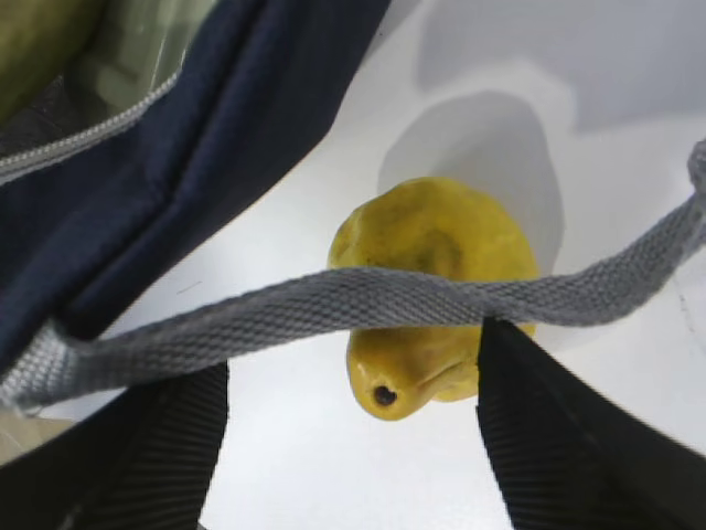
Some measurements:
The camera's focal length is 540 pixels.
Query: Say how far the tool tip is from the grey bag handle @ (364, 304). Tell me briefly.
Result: From the fingertips, the distance to the grey bag handle @ (364, 304) comes to 19 millimetres.
